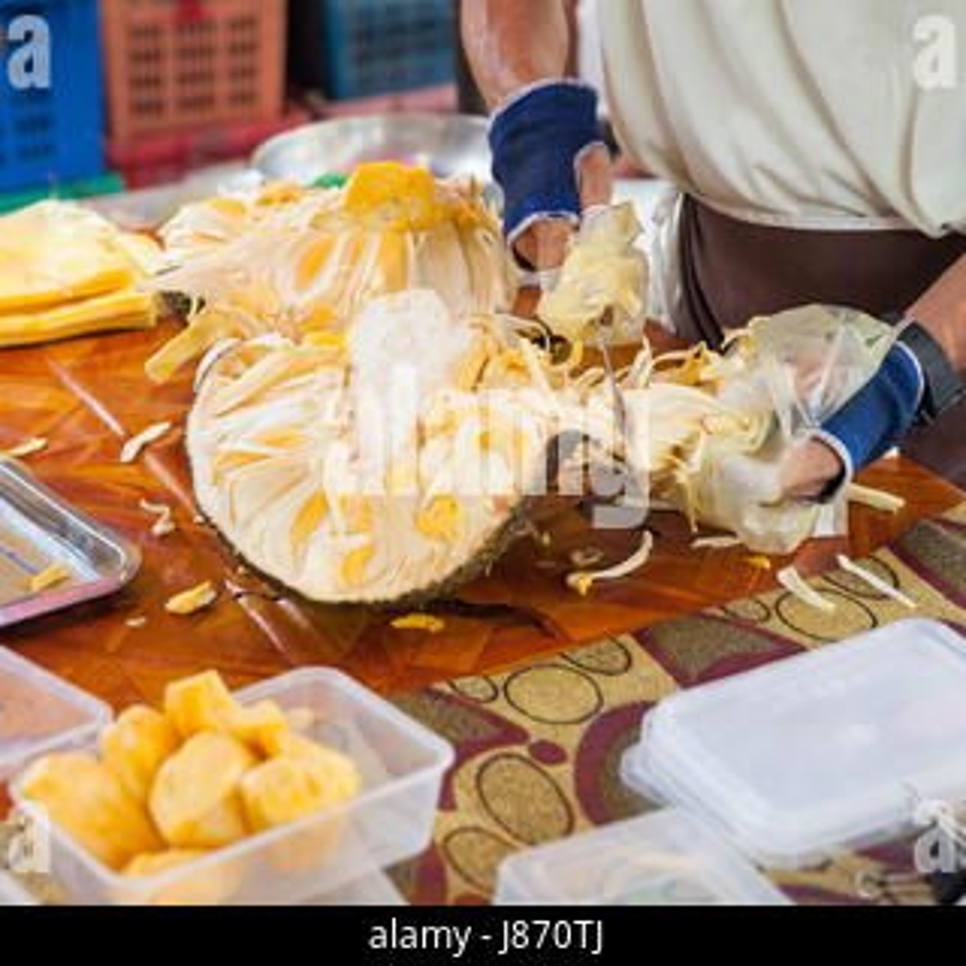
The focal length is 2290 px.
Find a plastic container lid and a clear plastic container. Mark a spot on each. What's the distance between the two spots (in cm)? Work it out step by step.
Plastic container lid: at (849, 744), depth ~ 100.0 cm
Clear plastic container: at (312, 837), depth ~ 90.4 cm
Difference across the image ~ 22.9 cm
Depth difference = 100.0 - 90.4 = 9.6 cm
Total distance = sqrt(difference across the image**2 + depth difference**2) = sqrt(22.9**2 + 9.6**2) = 24.8 cm
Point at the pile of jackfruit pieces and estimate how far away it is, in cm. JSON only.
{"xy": [194, 789], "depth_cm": 90.1}
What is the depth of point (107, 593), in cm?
112.4
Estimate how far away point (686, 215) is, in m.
1.50
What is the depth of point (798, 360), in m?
1.17
